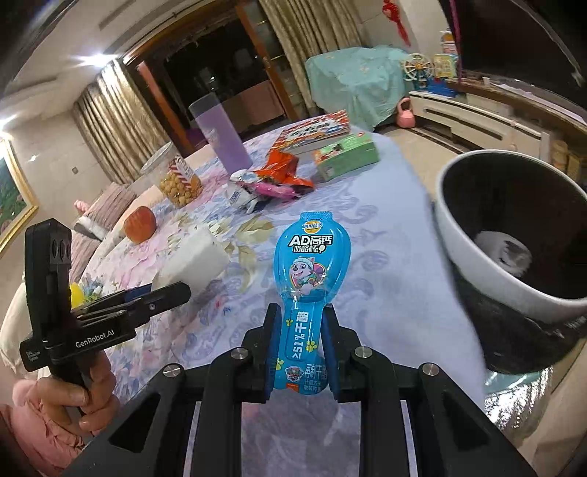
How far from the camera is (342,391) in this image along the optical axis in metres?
0.062

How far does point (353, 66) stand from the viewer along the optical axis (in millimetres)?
1383

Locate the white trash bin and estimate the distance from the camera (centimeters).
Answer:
(488, 272), 9.7 centimeters

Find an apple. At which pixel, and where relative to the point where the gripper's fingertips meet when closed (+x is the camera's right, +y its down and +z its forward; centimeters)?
[139,220], offset (-37.1, -10.9, 29.9)

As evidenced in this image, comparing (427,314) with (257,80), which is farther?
(257,80)

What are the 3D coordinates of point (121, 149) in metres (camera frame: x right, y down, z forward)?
(-2.159, -1.252, 1.916)

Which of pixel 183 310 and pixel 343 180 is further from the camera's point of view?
pixel 343 180

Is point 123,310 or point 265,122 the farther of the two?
point 265,122

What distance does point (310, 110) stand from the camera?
7.153 ft

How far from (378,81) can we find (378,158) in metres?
1.601

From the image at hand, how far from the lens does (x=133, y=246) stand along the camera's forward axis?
46.7cm

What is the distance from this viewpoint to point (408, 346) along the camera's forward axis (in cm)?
11.3

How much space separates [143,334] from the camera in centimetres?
21.9

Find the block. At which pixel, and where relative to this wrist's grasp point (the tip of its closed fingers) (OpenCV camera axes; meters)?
[190, 261], offset (-0.086, -0.029, 0.036)

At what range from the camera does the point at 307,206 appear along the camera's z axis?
0.831ft

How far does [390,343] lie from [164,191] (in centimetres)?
53.6

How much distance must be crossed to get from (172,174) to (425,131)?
1702 mm

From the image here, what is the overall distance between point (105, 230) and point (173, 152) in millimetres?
1982

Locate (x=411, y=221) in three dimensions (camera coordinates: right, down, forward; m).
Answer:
(0.094, -0.026, 0.170)

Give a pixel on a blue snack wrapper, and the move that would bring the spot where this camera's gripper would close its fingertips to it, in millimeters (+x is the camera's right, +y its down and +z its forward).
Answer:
(310, 272), offset (5, -26, -15)

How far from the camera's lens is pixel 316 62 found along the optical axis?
5.351 ft
